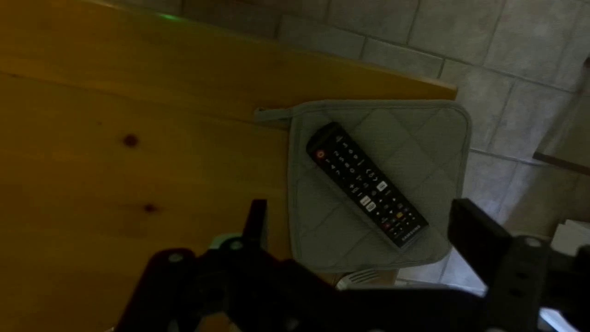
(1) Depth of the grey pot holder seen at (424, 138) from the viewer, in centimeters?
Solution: 39.2 cm
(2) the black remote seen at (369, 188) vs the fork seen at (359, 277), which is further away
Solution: the fork
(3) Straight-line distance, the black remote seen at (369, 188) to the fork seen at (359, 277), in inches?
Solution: 5.2 in
